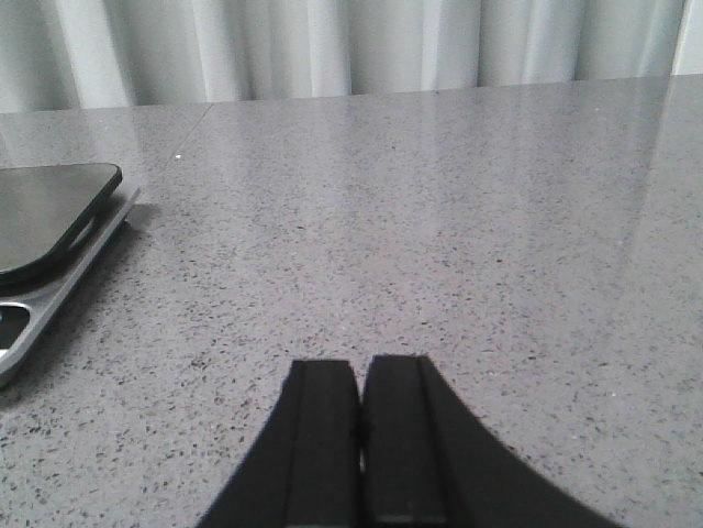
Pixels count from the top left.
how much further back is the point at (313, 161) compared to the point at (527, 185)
2.6 inches.
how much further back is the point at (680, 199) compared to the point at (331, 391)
10.7 inches.
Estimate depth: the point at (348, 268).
12.1 inches from the camera.
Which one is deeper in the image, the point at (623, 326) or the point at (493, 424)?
The more distant is the point at (623, 326).
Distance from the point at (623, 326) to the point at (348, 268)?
I'd say 5.5 inches.
